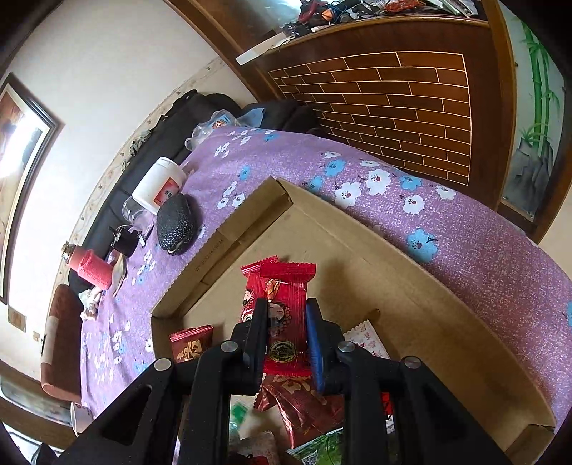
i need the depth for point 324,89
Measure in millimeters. 733 millimeters
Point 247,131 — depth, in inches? 15.4 inches
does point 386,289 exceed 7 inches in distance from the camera No
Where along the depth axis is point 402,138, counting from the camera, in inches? 26.6 inches
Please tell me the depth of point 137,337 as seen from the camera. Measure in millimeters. 268 millimeters
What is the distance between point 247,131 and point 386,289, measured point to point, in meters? 0.391 meters
